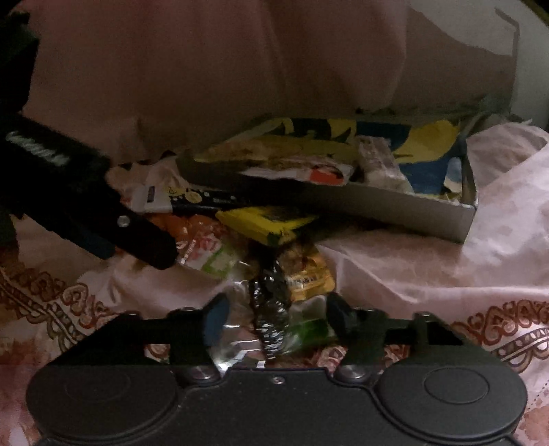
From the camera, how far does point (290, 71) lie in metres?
0.39

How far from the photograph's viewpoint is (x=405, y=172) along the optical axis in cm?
27.8

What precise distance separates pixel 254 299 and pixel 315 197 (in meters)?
0.11

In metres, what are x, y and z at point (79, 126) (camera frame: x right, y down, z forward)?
(-0.367, -0.205, 0.335)

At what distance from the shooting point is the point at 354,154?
13.23 inches

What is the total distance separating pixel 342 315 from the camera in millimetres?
97

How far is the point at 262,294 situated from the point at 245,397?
4.78 inches

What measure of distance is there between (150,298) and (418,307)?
0.616 feet

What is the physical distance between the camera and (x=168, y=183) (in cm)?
25.6

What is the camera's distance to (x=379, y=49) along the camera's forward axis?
0.873ft

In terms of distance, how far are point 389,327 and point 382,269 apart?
9.8 cm

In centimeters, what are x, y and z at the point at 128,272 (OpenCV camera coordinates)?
(-12.1, 2.8, 18.1)

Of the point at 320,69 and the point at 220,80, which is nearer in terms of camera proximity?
the point at 320,69

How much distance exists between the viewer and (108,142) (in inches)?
12.62

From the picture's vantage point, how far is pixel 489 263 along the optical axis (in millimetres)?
151

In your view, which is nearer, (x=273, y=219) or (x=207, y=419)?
(x=207, y=419)

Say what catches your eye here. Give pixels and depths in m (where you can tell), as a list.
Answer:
- clear-wrapped bar (377,161)
- green packet (310,331): 0.159 m
- shallow tray (377,211): 0.205 m
- gold packet (308,270): 0.187 m
- dark crinkled foil wrapper (270,308): 0.165 m
- pink floral sheet (446,274): 0.158 m

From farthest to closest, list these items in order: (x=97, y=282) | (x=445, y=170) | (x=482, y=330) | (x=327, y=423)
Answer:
(x=445, y=170)
(x=97, y=282)
(x=482, y=330)
(x=327, y=423)
